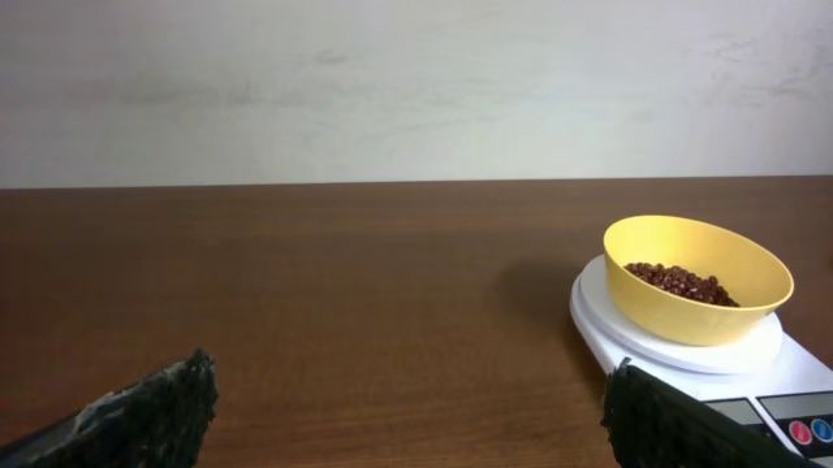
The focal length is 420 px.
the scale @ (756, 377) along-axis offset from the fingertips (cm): 14.5
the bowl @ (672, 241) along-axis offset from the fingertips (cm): 24.9
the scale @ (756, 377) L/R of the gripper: right
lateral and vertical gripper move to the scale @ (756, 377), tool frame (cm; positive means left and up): (-23.5, -14.3)
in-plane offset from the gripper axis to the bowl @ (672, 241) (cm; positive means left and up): (-21.8, -9.0)
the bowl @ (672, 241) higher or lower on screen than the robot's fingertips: higher
